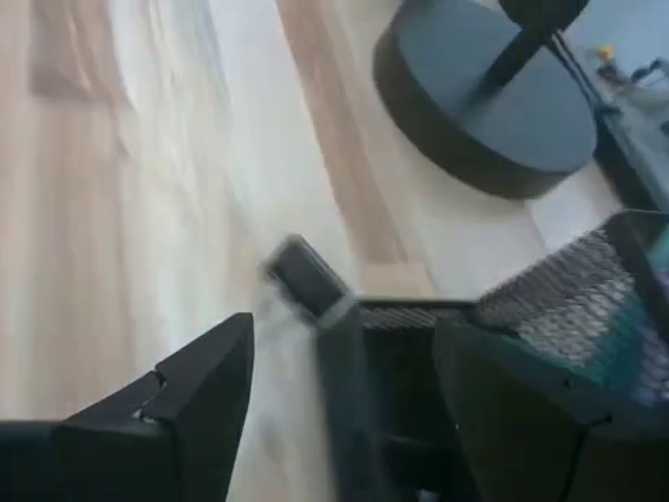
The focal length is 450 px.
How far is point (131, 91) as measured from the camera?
203mm

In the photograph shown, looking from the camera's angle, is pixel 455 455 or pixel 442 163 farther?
pixel 442 163

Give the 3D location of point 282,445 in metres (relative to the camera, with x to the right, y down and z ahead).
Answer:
(-0.019, 0.068, 0.158)

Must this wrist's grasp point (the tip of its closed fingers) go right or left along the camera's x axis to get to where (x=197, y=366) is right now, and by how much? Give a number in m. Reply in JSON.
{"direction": "left", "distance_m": 0.026}

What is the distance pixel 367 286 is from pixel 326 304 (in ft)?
0.104

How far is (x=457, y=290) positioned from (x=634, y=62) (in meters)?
3.294

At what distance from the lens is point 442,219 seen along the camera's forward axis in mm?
247

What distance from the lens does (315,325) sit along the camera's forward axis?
183 millimetres

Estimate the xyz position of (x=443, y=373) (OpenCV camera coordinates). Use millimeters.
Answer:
(24, 27, 102)

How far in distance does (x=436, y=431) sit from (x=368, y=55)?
23.1 centimetres

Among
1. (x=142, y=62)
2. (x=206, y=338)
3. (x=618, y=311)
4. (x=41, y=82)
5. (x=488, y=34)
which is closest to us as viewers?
(x=206, y=338)

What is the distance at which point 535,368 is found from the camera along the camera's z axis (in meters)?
0.079

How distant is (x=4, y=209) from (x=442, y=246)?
0.635 ft

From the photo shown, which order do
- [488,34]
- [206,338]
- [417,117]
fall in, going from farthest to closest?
[488,34], [417,117], [206,338]

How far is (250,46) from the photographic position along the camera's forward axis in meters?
0.251

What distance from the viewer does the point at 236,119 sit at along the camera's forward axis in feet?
0.725

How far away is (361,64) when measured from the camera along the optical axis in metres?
0.285

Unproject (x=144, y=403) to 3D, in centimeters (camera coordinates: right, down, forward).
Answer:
(-2.7, 2.1, 6.1)

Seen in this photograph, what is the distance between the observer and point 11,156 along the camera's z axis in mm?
165

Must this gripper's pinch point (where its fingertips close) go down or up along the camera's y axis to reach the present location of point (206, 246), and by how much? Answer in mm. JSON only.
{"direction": "up", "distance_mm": 21}

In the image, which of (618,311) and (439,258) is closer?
(618,311)

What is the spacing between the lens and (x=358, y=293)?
202mm

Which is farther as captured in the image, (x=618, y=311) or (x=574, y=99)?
(x=574, y=99)

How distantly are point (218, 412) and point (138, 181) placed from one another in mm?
135

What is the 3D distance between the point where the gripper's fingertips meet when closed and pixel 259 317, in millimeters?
75

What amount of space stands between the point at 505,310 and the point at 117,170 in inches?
6.31

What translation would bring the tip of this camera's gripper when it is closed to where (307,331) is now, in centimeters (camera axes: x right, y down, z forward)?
(-1.4, 1.3, 7.3)
